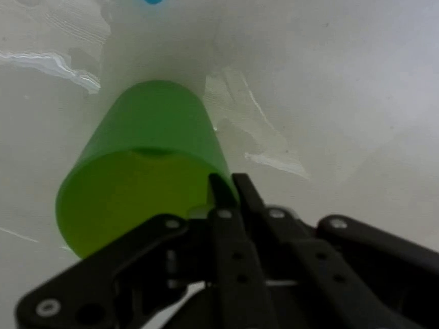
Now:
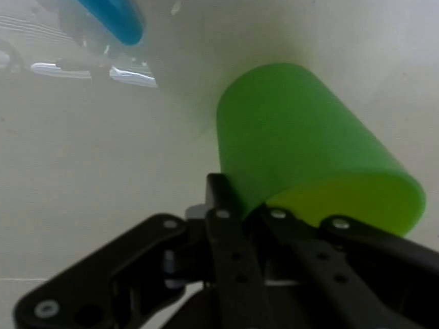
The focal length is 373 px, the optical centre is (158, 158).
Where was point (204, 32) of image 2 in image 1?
[220, 19]
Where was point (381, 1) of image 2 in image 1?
[386, 46]
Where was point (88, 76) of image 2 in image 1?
[100, 24]
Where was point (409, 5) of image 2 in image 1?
[410, 59]
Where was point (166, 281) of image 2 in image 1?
on the gripper
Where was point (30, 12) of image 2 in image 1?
out of view
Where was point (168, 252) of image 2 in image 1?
on the gripper
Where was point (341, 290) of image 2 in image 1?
on the gripper
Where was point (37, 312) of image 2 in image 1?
on the gripper
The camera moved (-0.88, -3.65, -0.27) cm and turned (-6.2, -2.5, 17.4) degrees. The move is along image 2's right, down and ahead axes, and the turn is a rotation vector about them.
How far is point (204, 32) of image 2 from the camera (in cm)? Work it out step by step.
Same point in image 1: (220, 19)
Lens distortion: small
With the camera's turn undone = (220, 19) rotated by (6.2, 2.5, -17.4) degrees = (187, -45)
Shift in y = -45 - 32 = -77 px
Pixels from centre = -45 - 158 = -203 px
Depth = (focal length × move down - pixels from centre × move ahead) / shift = (373 × (-3.65) - (-203) × (-0.27)) / (-77) = (-1361.45 - 54.81) / (-77) = -1416.26 / (-77) = 18.4 cm
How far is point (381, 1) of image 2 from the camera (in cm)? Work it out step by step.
Same point in image 1: (386, 46)
Lens distortion: small
With the camera's turn undone = (386, 46) rotated by (6.2, 2.5, -17.4) degrees = (367, -75)
Shift in y = -75 - 1 = -76 px
Pixels from centre = -75 - 158 = -233 px
Depth = (focal length × move down - pixels from centre × move ahead) / shift = (373 × (-3.65) - (-233) × (-0.27)) / (-76) = (-1361.45 - 62.91) / (-76) = -1424.36 / (-76) = 18.7 cm
